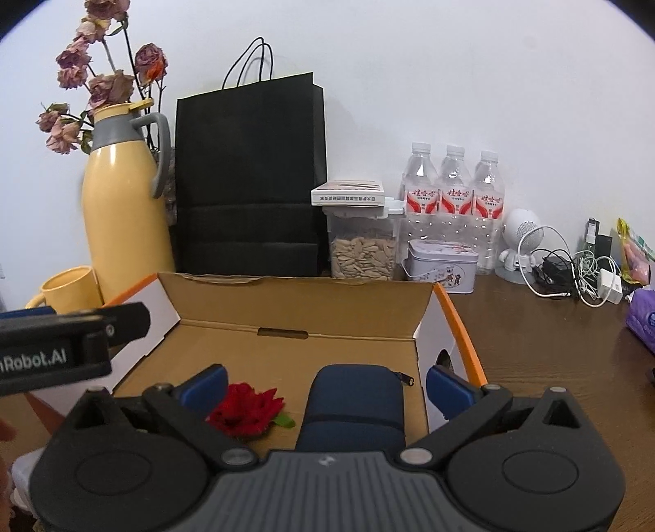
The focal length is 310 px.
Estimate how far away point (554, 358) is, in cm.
27.6
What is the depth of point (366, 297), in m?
0.306
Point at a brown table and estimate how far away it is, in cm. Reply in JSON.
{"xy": [532, 327], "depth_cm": 34.0}
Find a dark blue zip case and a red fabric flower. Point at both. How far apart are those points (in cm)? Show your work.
Dark blue zip case: pixel (354, 405), depth ≈ 19.6 cm
Red fabric flower: pixel (246, 409), depth ≈ 20.8 cm
Gap across the image ≈ 7.9 cm
Depth gap = 20.8 - 19.6 = 1.2 cm
Total distance = √(gap across the image² + depth gap²) = √(7.9² + 1.2²) = 8.0 cm
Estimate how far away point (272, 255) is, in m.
0.474
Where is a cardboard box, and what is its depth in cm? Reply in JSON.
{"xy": [295, 348], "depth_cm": 31.5}
